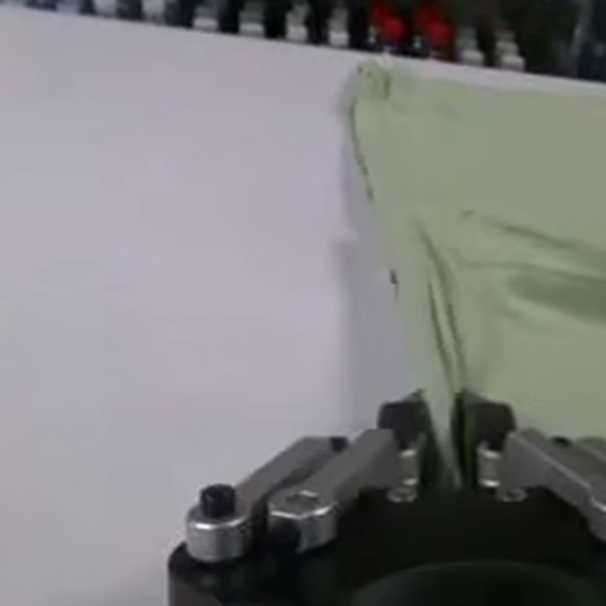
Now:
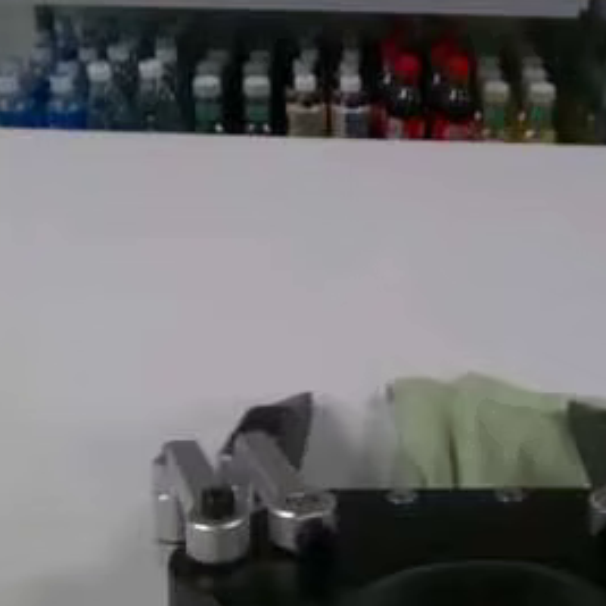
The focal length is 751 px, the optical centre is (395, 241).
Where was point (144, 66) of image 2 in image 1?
[146, 3]
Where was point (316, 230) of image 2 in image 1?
[340, 110]
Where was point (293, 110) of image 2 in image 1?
hidden
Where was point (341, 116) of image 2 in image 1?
hidden
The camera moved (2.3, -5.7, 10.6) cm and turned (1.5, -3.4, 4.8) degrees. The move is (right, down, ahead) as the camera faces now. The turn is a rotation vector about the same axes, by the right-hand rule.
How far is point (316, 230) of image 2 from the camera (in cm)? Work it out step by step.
Same point in image 1: (340, 110)
Lens distortion: small
With the camera's turn undone = (340, 110) rotated by (-1.5, 3.4, -4.8) degrees = (375, 134)
Parallax in y = 134 − 230 = -96 px
Pixels from centre = 134 − 241 = -107 px
Depth = (focal length × move down − pixels from centre × move ahead) ÷ parallax = (751 × (-5.7) − (-107) × 10.6) ÷ (-96) = (-4280.7 − (-1134.2)) ÷ (-96) = -3146.5 ÷ (-96) = 32.8 cm
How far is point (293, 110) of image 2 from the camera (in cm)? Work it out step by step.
Same point in image 1: hidden, so can't triangulate
Depth ≈ 113.5 cm
